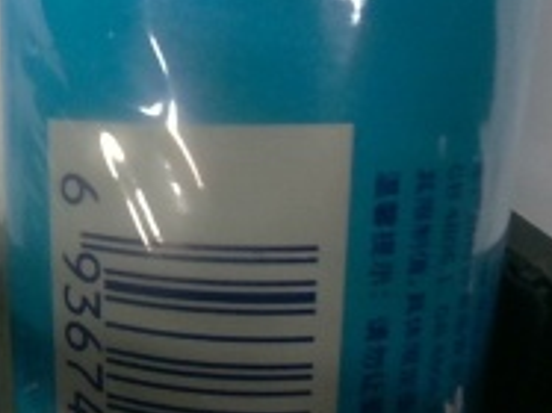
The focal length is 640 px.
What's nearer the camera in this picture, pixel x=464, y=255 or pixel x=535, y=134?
pixel x=464, y=255
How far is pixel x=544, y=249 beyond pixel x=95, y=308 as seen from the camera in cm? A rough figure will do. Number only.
3
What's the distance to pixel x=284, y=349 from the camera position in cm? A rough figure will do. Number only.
5
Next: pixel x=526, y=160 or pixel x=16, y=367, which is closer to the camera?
pixel x=16, y=367
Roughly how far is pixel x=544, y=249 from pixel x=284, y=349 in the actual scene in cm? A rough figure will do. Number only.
4
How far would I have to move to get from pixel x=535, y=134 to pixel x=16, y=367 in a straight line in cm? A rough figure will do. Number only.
10
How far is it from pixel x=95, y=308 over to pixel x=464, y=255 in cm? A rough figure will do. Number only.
3
